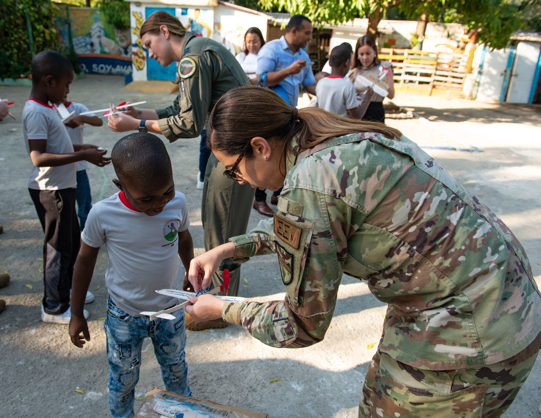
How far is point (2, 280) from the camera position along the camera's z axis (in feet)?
10.1

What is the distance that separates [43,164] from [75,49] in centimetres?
1827

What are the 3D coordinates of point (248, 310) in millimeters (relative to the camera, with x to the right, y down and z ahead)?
(-76, 351, 1362)

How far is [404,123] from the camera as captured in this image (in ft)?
34.3

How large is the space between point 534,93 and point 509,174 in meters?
12.1

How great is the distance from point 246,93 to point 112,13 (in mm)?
19383

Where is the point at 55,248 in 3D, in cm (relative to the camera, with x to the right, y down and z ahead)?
(-145, 27, 266)

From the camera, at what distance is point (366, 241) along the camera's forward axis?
1.19m

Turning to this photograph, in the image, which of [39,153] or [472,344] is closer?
[472,344]

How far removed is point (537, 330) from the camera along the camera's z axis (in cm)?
125

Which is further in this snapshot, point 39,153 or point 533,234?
point 533,234

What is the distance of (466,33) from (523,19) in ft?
28.2

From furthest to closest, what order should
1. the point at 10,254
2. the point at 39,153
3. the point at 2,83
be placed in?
the point at 2,83
the point at 10,254
the point at 39,153

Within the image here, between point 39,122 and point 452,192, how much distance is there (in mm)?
2435

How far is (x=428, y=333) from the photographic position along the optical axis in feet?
3.95

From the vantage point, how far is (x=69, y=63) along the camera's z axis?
102 inches

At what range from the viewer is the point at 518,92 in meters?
15.9

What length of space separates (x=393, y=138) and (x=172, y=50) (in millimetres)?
2098

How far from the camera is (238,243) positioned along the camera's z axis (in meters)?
1.74

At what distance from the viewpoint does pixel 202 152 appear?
4.52 m

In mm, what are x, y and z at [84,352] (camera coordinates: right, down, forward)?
(-1198, 925, 2549)

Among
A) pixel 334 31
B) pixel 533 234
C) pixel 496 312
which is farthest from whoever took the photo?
pixel 334 31

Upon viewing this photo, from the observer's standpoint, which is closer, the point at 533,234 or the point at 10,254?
the point at 10,254
